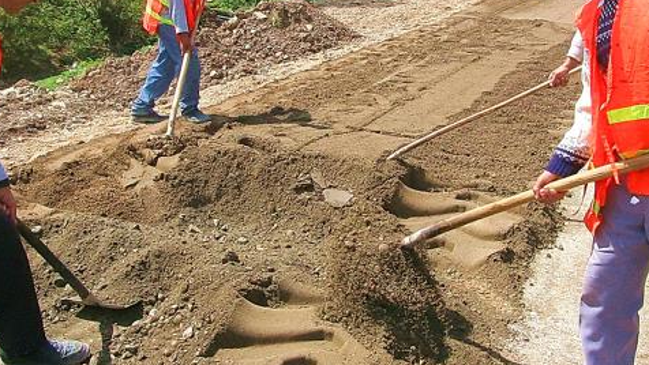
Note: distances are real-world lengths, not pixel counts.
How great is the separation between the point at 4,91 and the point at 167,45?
95.0 inches

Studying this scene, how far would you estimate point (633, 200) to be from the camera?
284cm

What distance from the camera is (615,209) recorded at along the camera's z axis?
2913mm

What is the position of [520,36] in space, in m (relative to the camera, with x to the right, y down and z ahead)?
(2.64, -2.00, 11.41)

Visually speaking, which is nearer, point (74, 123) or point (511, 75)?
point (74, 123)

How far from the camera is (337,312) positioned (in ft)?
11.8

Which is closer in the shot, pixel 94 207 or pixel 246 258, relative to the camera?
pixel 246 258

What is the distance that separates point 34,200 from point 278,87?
11.5 ft

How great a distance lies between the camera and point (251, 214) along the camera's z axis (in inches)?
191

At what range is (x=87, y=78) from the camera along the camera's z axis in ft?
29.3

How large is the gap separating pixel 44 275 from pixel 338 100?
166 inches

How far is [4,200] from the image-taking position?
3.13 m

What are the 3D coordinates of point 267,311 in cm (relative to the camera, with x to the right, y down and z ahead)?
(-25, 56, 362)

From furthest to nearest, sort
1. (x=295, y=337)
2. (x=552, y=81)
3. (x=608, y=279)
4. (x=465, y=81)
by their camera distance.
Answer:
(x=465, y=81) → (x=552, y=81) → (x=295, y=337) → (x=608, y=279)

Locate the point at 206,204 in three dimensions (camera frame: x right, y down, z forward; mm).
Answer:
(-720, 134, 5007)

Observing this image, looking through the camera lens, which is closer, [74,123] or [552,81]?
[552,81]

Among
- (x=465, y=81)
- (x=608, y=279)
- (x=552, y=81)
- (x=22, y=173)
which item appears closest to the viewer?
(x=608, y=279)

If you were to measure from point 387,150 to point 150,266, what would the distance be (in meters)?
2.49

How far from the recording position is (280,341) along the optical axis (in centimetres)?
350

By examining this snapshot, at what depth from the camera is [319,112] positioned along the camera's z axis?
7.21 metres

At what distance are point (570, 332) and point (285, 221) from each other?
1.62 meters

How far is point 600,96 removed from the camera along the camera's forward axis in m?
2.90

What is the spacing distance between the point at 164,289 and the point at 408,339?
1.11m
